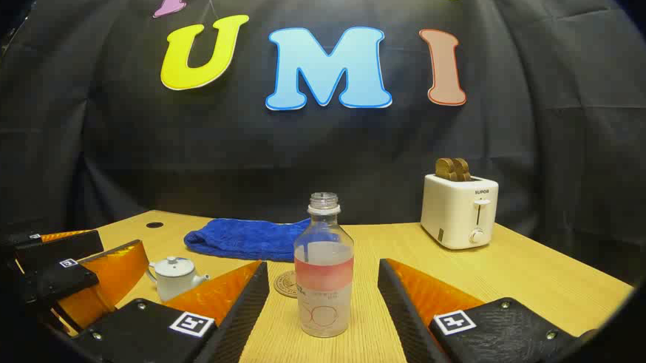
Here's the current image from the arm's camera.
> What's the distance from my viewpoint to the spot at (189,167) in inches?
26.9 inches
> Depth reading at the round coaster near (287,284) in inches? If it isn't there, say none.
13.7 inches
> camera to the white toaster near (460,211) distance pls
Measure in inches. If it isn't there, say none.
15.9 inches
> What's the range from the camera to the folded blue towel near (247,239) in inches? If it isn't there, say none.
18.8 inches
